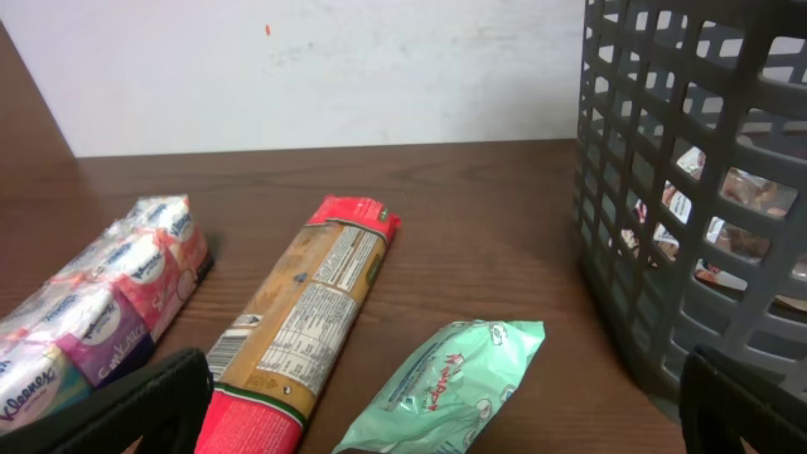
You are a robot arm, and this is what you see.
Forward distance along the tool axis, fingertips to the mint-green packet seen at (447,391) in inches?
approx. 3.5 inches

which direction should the robot hand go, and how much, to face the mint-green packet seen at (447,391) straight on
Answer in inches.
right by 0.9 inches, then down by 4.1 inches

